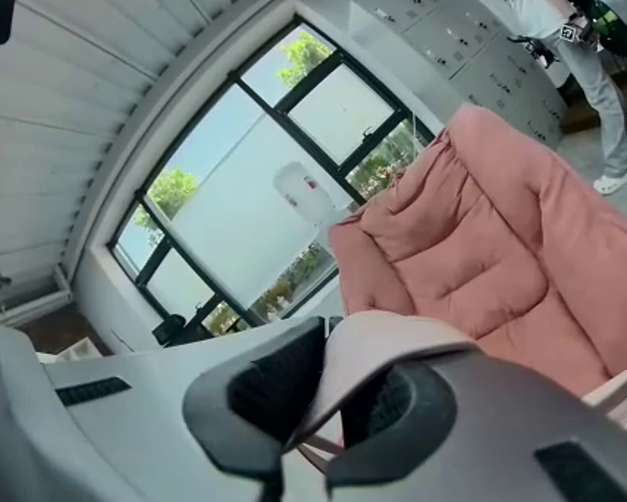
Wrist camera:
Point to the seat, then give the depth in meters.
520,248, 0.4m

